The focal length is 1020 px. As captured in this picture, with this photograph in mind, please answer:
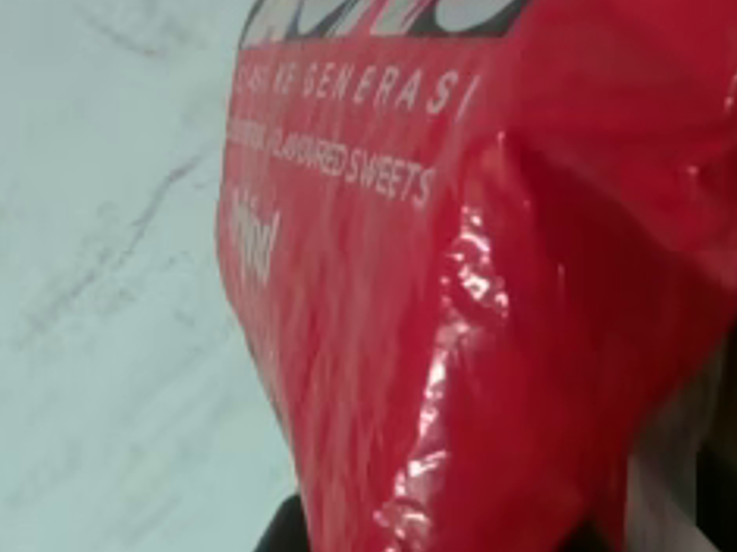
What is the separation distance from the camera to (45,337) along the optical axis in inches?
10.11

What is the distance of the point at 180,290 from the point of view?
9.75 inches

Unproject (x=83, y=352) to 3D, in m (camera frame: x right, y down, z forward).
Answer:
(-0.071, 0.019, 0.261)

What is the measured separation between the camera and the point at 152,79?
20.6cm

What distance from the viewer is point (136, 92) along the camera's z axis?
0.685ft

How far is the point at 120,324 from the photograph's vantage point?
25.5 centimetres

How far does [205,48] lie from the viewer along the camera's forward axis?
20.2 centimetres

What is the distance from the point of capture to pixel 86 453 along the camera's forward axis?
0.29 meters

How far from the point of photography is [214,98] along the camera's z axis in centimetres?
21.0

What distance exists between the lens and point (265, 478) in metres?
0.30

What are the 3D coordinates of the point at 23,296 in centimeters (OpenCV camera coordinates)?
(-8.2, 0.4, 24.7)

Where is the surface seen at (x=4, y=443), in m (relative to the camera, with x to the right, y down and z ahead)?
(-0.099, 0.045, 0.284)
